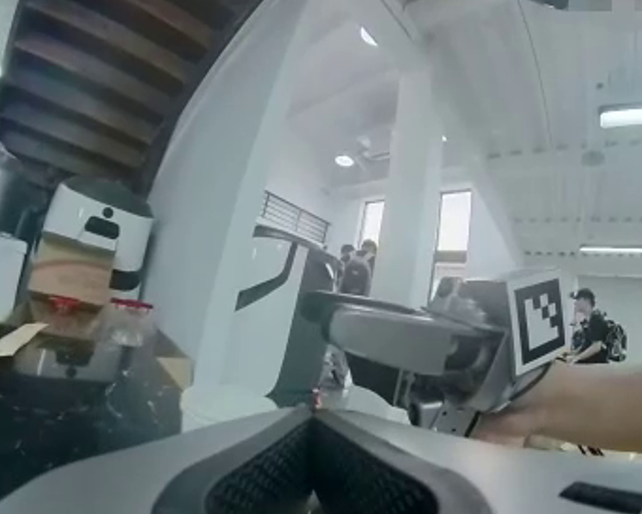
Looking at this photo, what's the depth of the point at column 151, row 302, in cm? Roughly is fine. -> 129
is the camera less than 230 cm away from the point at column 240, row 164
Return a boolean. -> True
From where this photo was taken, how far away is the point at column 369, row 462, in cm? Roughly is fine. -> 7
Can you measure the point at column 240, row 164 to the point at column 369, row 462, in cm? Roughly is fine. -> 101
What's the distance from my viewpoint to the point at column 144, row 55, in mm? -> 1330
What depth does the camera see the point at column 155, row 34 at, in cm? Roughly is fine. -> 130
